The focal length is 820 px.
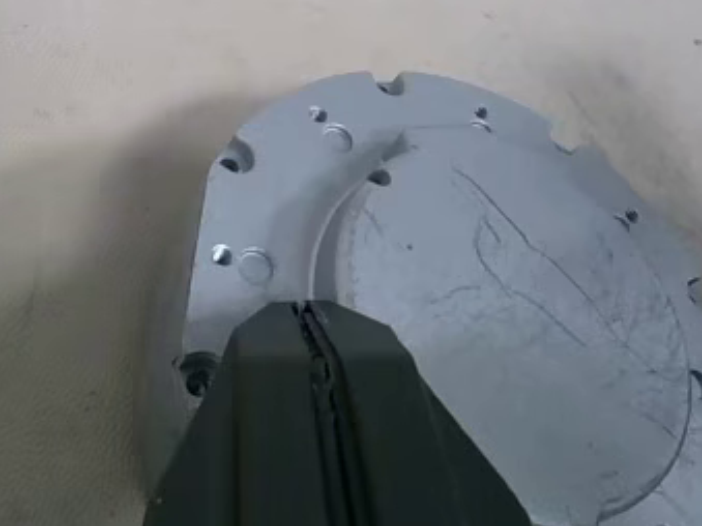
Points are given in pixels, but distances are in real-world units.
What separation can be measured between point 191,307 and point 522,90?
127mm

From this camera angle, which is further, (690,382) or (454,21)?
(454,21)

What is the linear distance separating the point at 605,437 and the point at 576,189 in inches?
1.65

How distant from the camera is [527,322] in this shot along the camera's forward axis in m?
0.120

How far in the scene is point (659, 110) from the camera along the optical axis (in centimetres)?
23.1

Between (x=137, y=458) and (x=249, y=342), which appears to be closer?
(x=249, y=342)

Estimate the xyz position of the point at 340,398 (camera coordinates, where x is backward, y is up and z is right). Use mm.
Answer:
(-73, -12, -1)

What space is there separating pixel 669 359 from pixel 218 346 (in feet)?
0.231

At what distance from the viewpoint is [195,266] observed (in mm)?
104

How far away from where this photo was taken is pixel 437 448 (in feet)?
0.226

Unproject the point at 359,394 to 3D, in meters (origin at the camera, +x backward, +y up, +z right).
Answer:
(-0.073, -0.012, 0.000)

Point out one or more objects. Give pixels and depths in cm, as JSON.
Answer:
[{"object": "round grey lid", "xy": [502, 319], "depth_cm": 11.8}]

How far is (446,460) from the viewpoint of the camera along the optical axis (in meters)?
0.068

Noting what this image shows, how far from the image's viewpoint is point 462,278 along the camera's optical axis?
11.8 cm

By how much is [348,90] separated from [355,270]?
0.113ft

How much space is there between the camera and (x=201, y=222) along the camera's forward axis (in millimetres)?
107

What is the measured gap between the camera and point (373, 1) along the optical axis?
0.189m

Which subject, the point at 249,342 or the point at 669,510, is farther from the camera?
the point at 669,510
